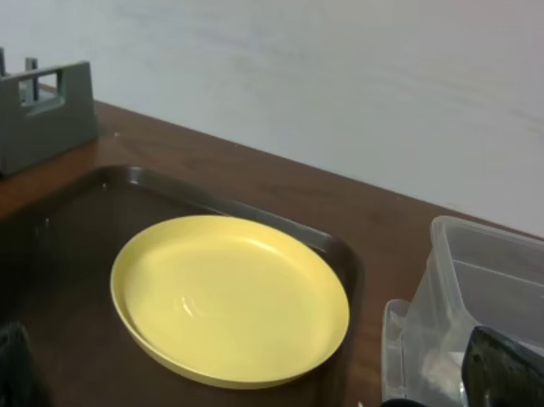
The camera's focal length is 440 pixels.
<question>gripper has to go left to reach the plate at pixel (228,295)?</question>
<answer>Yes</answer>
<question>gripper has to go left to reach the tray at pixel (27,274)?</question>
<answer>Yes</answer>
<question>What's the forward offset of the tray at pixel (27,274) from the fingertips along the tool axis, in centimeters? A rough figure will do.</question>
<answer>Around 21 centimeters</answer>
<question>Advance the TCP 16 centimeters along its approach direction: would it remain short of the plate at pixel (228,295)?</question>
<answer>Yes</answer>
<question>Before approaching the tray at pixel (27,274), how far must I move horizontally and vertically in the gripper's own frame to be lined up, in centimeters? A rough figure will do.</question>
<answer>17 centimeters left; 12 centimeters down</answer>
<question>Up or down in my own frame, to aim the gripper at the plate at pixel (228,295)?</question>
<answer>Down</answer>
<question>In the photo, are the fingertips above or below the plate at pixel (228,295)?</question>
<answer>Below</answer>
